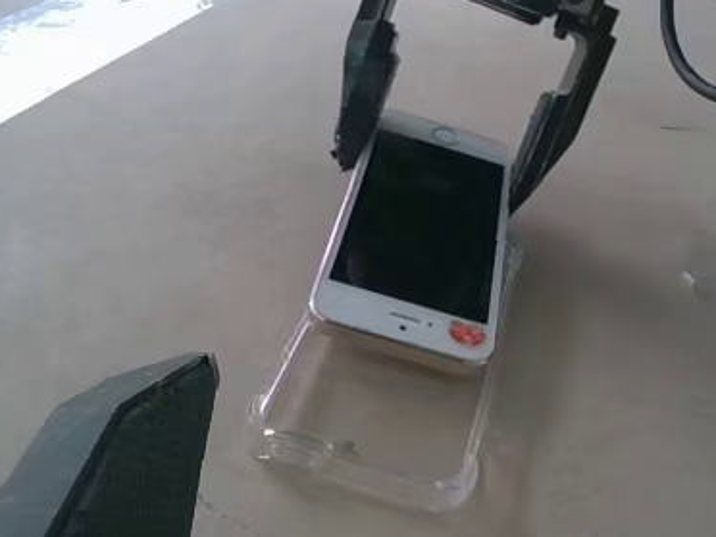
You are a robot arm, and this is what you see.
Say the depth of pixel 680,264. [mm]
299
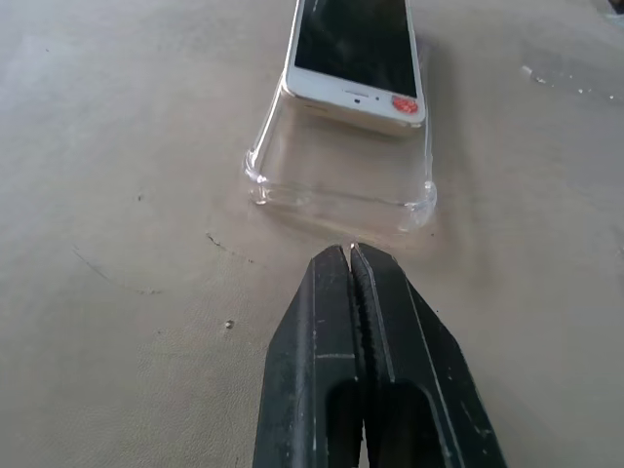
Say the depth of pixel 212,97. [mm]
151
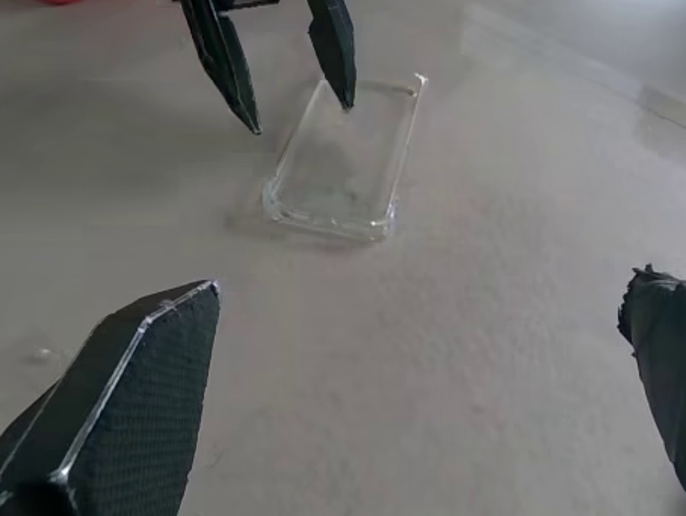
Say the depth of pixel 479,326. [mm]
234
